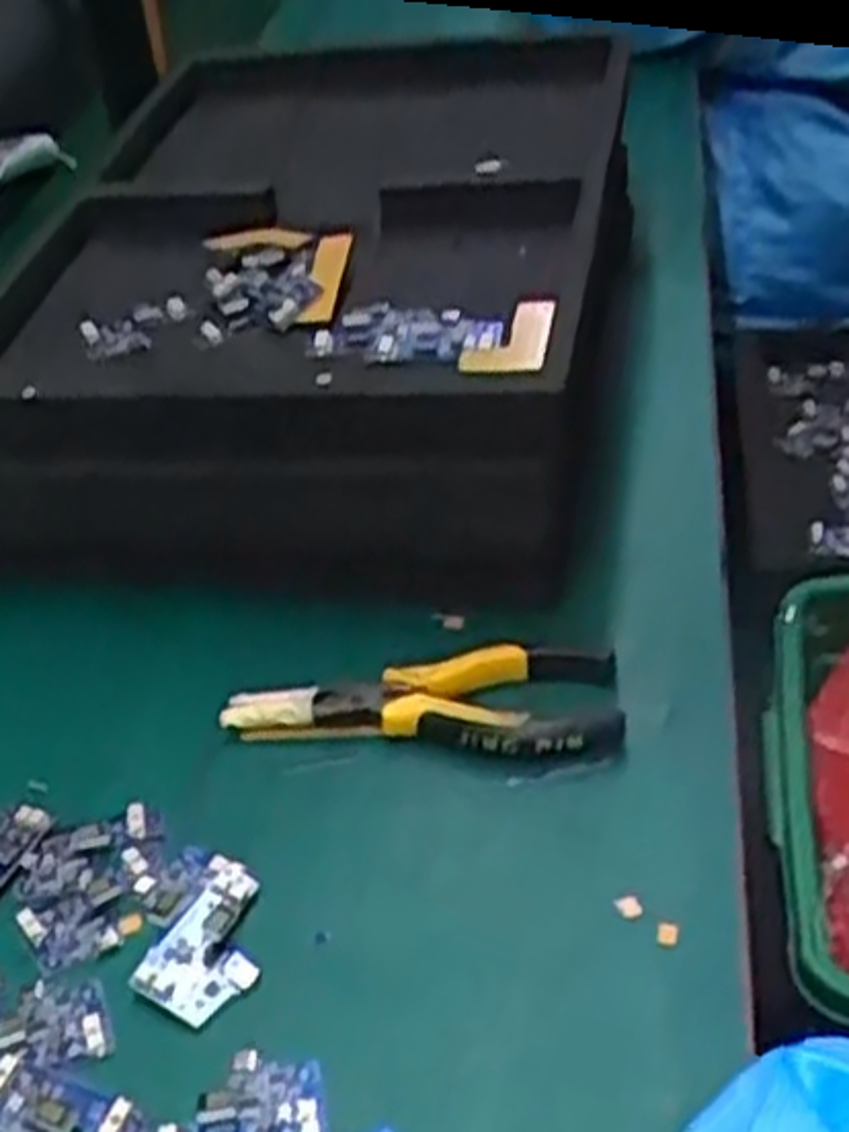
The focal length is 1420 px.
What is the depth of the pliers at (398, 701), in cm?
59.0
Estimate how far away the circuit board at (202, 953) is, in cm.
51.1
